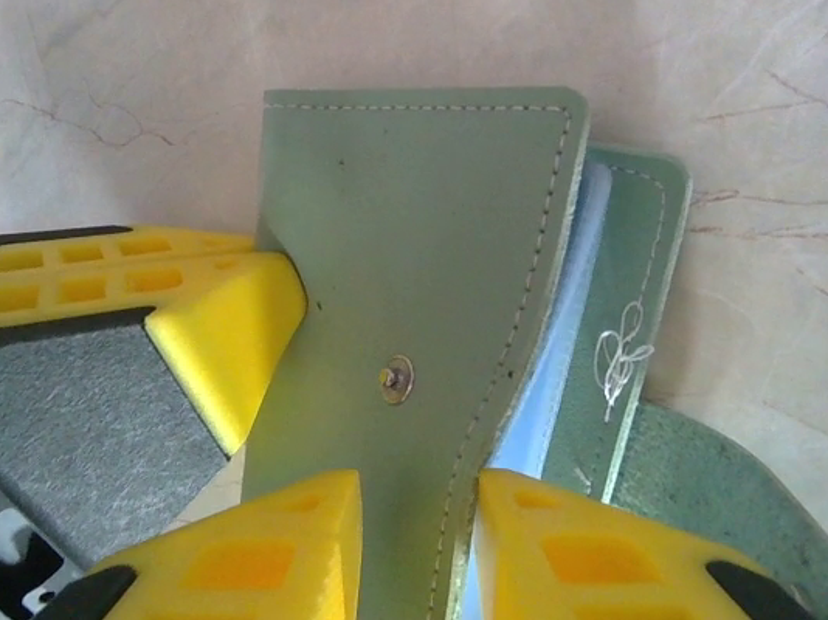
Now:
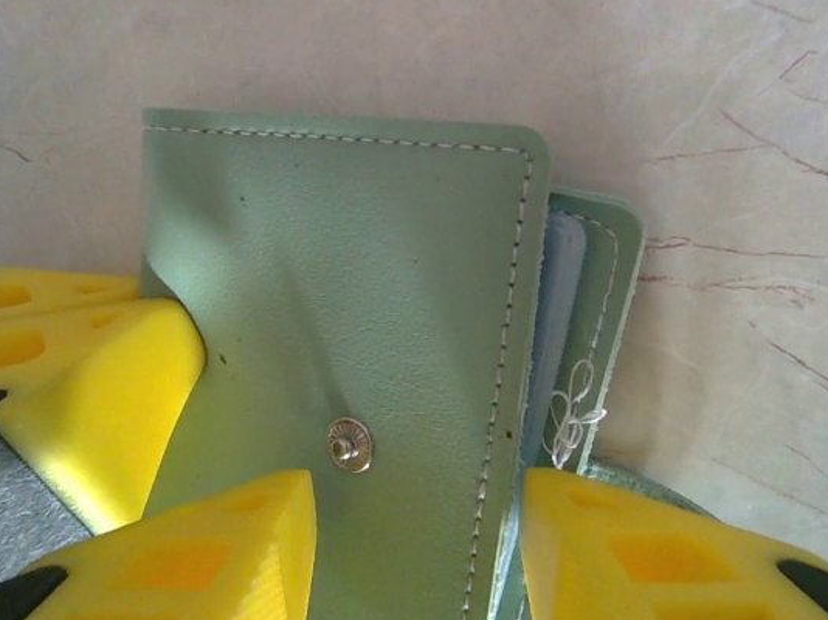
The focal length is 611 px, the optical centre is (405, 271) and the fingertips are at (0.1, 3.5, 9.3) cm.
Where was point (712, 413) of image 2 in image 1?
[762, 357]
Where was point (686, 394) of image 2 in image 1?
[736, 338]
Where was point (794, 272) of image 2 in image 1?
out of view
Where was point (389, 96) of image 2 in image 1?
[467, 74]
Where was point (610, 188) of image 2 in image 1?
[662, 146]
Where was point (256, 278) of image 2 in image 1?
[346, 233]
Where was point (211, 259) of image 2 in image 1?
[313, 217]
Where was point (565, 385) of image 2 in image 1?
[617, 325]
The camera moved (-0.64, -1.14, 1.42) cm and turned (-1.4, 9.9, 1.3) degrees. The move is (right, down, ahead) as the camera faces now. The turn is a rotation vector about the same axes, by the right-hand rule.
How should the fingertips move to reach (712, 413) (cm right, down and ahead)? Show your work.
In image 1: (762, 357)
Lens distortion: small
With the camera's turn undone = (762, 357) rotated by (1.4, -9.9, -1.3) degrees = (633, 329)
Disparity in y = 329 - 413 = -84 px
Pixels from centre = 329 - 271 = 58 px
Depth = (focal length * move down - pixels from centre * move ahead) / disparity = (611 * (-1.14) - 58 * 1.42) / (-84) = (-696.54 - 82.36) / (-84) = -778.9 / (-84) = 9.3 cm
Right of the camera = (x - centre x) * depth / focal length = (712 - 405) * 9.3 / 611 = 4.7 cm
Down from the camera = (y - centre y) * depth / focal length = (413 - 271) * 9.3 / 611 = 2.2 cm
Offset = (right, down, depth) - fingertips = (4.7, 2.2, 9.3) - (0.1, 3.5, 9.3) = (4.6, -1.3, 0.0) cm
Would closing now pinch that exact spot? maybe
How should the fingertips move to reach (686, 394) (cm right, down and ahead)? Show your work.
In image 1: (736, 338)
Lens distortion: small
With the camera's turn undone = (736, 338) rotated by (1.4, -9.9, -1.3) degrees = (611, 313)
Disparity in y = 313 - 394 = -81 px
Pixels from centre = 313 - 271 = 42 px
Depth = (focal length * move down - pixels from centre * move ahead) / disparity = (611 * (-1.14) - 42 * 1.42) / (-81) = (-696.54 - 59.64) / (-81) = -756.18 / (-81) = 9.3 cm
Right of the camera = (x - centre x) * depth / focal length = (686 - 405) * 9.3 / 611 = 4.3 cm
Down from the camera = (y - centre y) * depth / focal length = (394 - 271) * 9.3 / 611 = 1.9 cm
Offset = (right, down, depth) - fingertips = (4.3, 1.9, 9.3) - (0.1, 3.5, 9.3) = (4.2, -1.6, 0.0) cm
Would closing now pinch that exact spot? maybe
